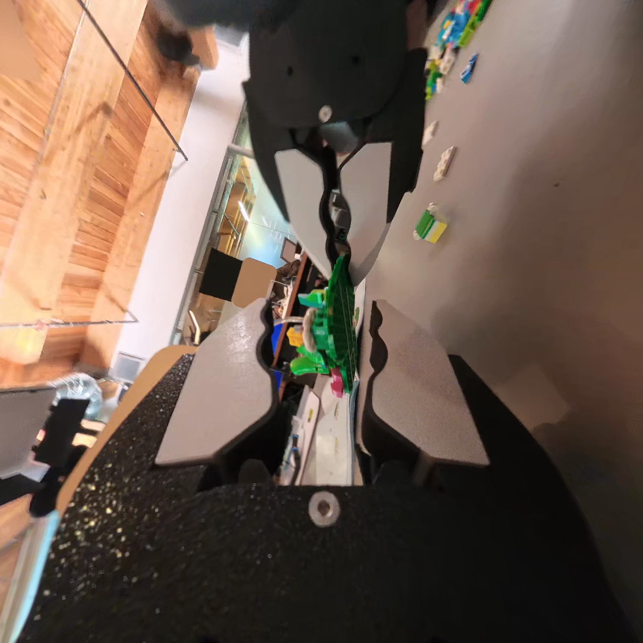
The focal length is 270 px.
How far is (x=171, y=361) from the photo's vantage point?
60.5cm

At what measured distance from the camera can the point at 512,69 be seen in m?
0.18

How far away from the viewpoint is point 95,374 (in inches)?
145.63

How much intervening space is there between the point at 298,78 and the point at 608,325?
0.507ft

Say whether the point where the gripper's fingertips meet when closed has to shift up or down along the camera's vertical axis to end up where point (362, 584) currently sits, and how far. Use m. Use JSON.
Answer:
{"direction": "down", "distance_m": 0.049}

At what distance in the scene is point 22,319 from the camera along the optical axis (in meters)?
2.49

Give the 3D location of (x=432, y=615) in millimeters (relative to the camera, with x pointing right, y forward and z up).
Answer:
(16, 38, -42)

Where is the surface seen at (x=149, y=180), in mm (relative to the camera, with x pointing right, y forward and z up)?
(-2387, 3737, 1955)

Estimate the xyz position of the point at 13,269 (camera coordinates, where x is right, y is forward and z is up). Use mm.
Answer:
(-2809, 2461, 475)

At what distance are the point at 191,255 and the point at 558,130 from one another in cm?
437.9

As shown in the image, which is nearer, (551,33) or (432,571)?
(432,571)

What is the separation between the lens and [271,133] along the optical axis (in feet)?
0.48

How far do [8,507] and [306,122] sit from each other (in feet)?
16.22

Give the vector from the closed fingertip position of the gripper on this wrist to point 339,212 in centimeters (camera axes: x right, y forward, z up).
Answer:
(3.5, 39.6, 20.9)

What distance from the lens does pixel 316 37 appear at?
114 mm

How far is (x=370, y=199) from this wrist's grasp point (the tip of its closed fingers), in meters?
0.07

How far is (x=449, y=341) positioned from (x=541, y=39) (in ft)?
0.59

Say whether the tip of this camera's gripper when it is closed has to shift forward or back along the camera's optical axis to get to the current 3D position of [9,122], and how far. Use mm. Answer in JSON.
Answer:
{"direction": "forward", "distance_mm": 2047}

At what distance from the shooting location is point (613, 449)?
2.74 inches

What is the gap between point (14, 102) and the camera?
85.96 inches

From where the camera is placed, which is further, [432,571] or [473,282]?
[473,282]

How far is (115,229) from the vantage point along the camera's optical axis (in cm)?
365.5

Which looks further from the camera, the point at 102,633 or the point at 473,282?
the point at 473,282

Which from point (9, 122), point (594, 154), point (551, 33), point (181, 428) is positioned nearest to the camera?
point (181, 428)

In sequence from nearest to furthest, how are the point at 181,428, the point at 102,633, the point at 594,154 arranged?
the point at 102,633
the point at 181,428
the point at 594,154

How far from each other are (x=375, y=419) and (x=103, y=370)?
4.79 metres

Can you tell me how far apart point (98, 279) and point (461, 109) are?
4.60 meters
